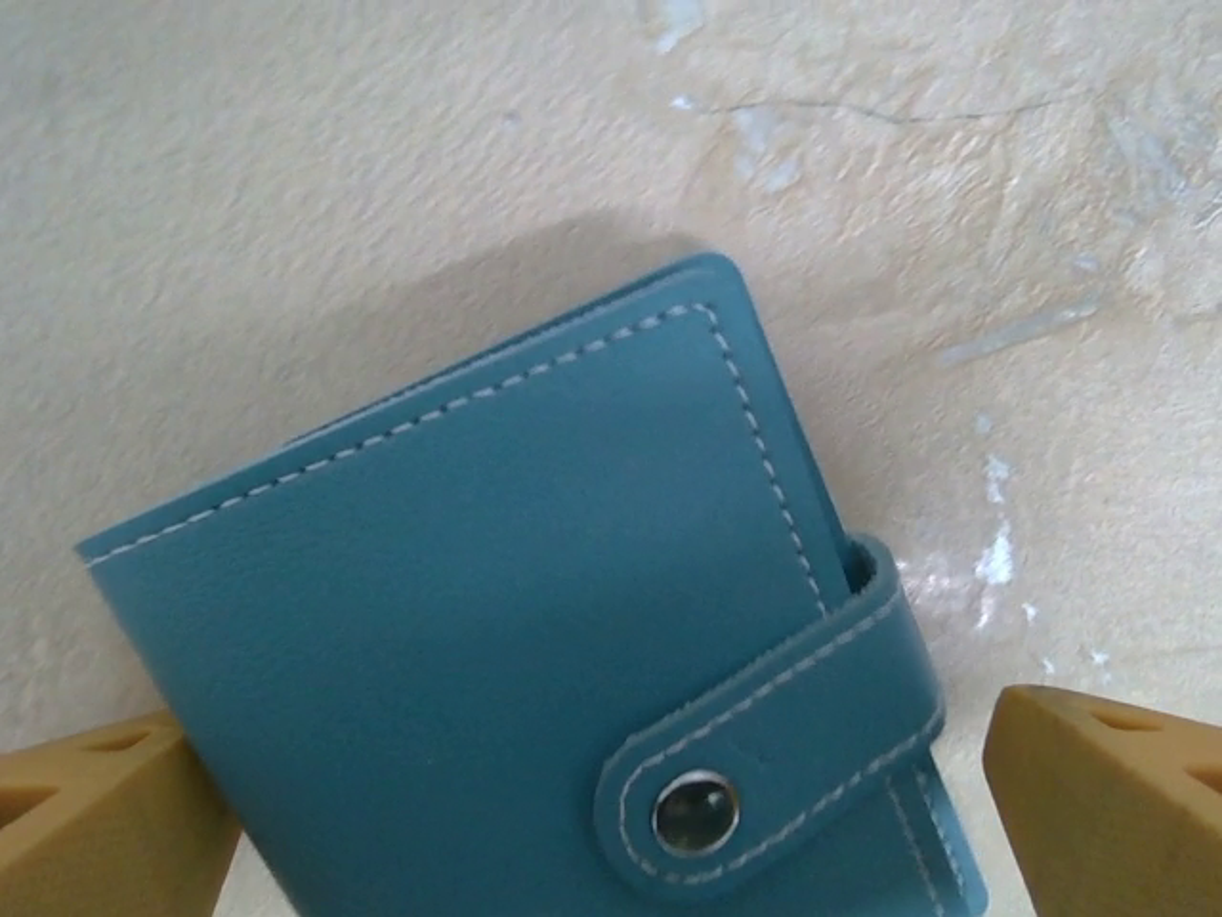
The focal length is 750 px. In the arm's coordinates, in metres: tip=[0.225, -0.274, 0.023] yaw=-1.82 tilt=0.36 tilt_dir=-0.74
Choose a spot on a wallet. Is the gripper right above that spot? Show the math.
Wallet: pixel (497, 631)
Going straight down, the gripper lands at: (609, 725)
Error right in the image ≈ -0.014 m
Error up in the image ≈ 0.019 m
Image right, in the arm's axes = (cos(yaw), sin(yaw)) = (cos(-1.82), sin(-1.82)) = (-0.247, -0.969)
Image up, in the arm's axes = (-sin(yaw), cos(yaw)) = (0.969, -0.247)
Move = error right × image right + error up × image up = -0.014 × (-0.247, -0.969) + 0.019 × (0.969, -0.247) = (0.022, 0.009) m
Goal = tip + move = (0.225, -0.274) + (0.022, 0.009) = (0.247, -0.265) m
Length of the move = √(0.022² + 0.009²) = 0.024 m
Lined up (within 0.02 m)? 0.024 ≥ 0.02, so no
